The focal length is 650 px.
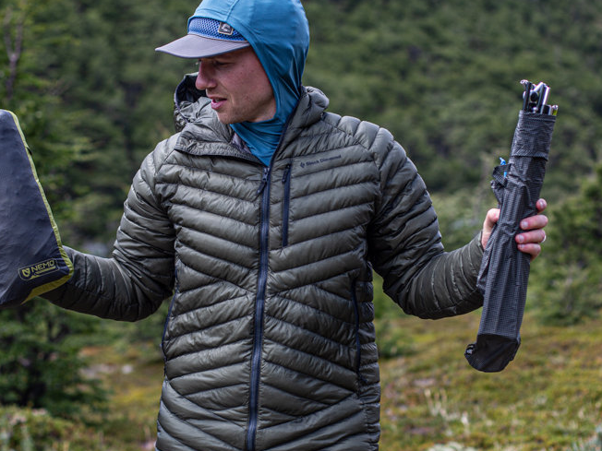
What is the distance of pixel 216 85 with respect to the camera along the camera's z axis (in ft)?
7.18

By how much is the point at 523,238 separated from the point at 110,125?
56.4 metres

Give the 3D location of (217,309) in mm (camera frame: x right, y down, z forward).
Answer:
(-278, 279, 2191)

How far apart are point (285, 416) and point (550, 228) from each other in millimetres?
12377

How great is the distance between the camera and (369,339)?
2256 millimetres

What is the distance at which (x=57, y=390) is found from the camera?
9101mm

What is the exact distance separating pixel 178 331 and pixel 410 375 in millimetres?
8349

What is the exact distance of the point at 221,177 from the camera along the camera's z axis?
2260 millimetres

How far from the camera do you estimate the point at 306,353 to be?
211 cm

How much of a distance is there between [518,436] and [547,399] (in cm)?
131

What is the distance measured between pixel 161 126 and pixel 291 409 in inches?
440

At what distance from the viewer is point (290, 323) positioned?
2118mm

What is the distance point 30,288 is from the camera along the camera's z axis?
6.90 ft

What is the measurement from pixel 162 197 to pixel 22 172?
1.55ft

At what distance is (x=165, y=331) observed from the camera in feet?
7.68

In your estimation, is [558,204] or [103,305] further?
[558,204]

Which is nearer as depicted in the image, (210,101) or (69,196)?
(210,101)

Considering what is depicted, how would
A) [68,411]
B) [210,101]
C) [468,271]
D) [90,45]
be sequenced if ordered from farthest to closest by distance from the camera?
[90,45]
[68,411]
[210,101]
[468,271]

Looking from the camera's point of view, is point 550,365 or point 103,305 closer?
point 103,305

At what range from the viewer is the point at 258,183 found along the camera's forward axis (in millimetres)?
2220

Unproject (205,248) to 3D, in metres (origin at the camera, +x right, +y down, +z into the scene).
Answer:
(-0.33, 0.08, 2.24)

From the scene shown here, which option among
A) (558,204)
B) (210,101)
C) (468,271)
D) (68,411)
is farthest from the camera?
(558,204)

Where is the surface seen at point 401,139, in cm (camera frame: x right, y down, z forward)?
(1025, -880, 6629)
